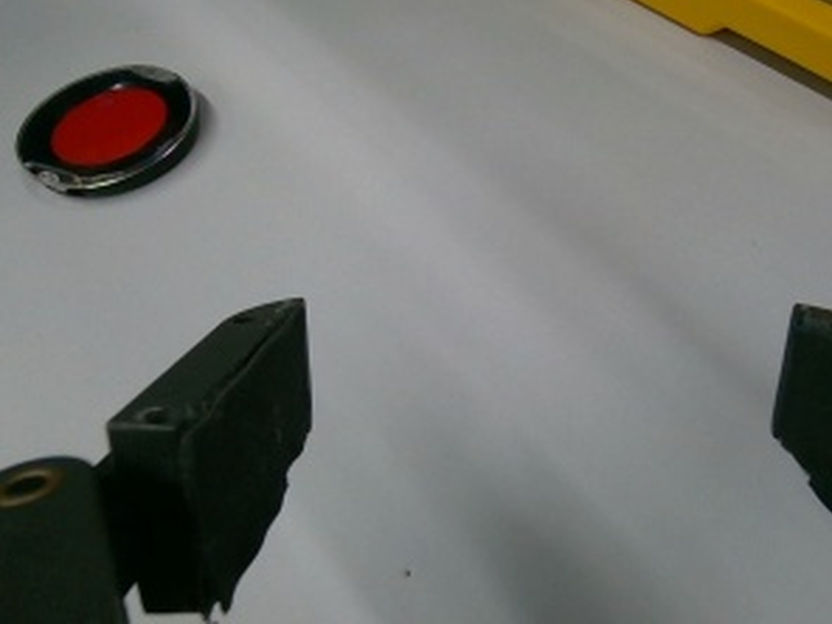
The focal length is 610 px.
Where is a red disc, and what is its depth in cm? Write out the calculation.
Pixel: (113, 125)
Endpoints: (55, 153), (160, 100)
Size in pixels = √((160 - 55)² + (153 - 100)²) = 118 px
Actual size ≈ 4.0 cm
Depth = focal length × actual size / size in pixels = 610 × 4.0 / 118 = 20.7 cm
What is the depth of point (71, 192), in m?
0.21
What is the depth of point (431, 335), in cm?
17.2
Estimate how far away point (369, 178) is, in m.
0.21
